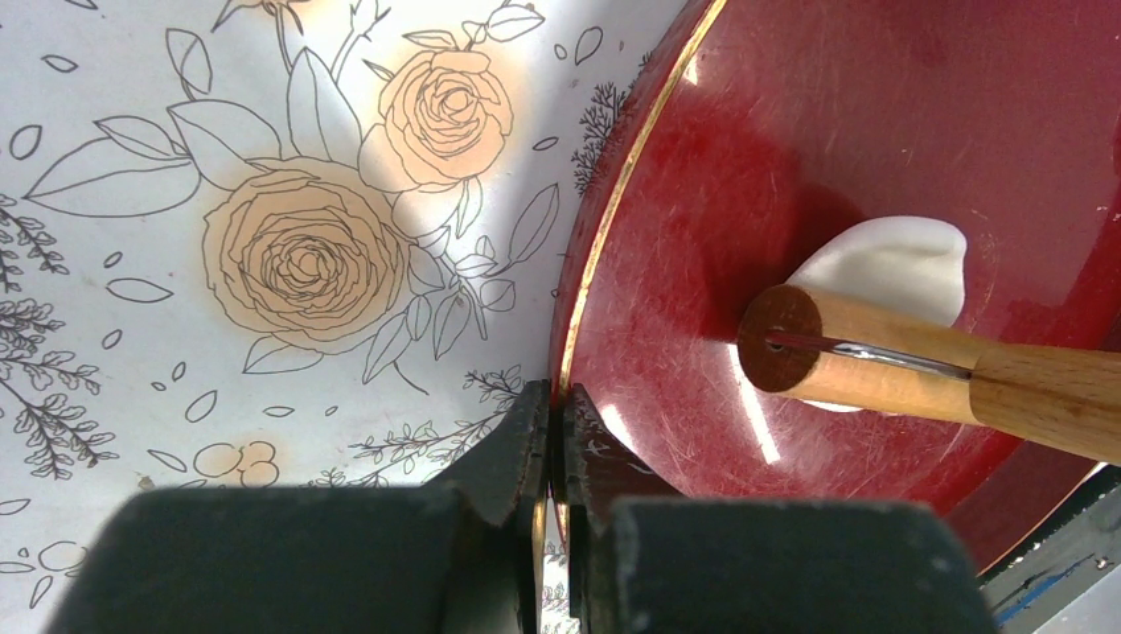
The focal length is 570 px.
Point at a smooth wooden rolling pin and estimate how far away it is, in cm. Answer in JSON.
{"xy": [1037, 392], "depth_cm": 12.8}
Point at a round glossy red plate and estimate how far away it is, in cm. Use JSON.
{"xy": [826, 115], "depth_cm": 14.6}
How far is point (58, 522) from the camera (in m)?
0.12
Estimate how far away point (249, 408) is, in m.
0.12
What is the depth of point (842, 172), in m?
0.16
